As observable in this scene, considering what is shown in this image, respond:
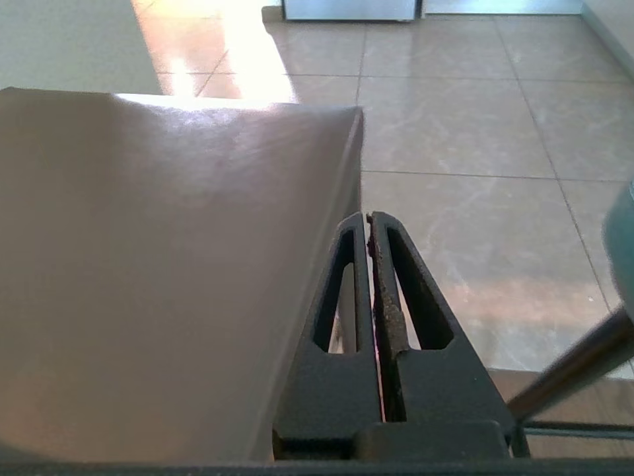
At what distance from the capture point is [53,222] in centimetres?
32.1

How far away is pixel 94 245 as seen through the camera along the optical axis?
0.983ft

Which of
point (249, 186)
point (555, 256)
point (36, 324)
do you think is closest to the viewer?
point (36, 324)

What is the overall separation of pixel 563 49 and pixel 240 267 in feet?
6.381

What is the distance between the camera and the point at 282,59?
1.798 metres

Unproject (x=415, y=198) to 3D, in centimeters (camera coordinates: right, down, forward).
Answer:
(27.4, -10.9, 115.6)

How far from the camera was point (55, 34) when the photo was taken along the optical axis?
786 mm

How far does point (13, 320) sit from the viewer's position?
261 mm

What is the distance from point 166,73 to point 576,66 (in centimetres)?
164.3

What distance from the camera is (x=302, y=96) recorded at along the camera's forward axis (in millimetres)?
1577

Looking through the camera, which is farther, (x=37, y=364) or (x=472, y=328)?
(x=472, y=328)

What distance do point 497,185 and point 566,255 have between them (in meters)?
0.281

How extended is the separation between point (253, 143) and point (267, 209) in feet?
0.282

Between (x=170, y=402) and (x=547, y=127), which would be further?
(x=547, y=127)

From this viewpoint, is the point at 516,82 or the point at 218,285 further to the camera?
the point at 516,82

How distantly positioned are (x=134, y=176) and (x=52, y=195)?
64 millimetres

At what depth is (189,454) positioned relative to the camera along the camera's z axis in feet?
0.645

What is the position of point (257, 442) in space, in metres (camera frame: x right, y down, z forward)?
(-0.028, 0.099, 0.206)

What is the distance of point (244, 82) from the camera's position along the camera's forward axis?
1674 millimetres

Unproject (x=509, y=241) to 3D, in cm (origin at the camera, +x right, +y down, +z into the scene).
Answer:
(47.5, 0.9, 101.6)

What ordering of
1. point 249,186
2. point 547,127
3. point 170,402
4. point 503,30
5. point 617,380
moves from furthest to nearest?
1. point 503,30
2. point 547,127
3. point 617,380
4. point 249,186
5. point 170,402

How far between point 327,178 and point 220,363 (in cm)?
16.9

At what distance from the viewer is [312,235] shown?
0.295 m
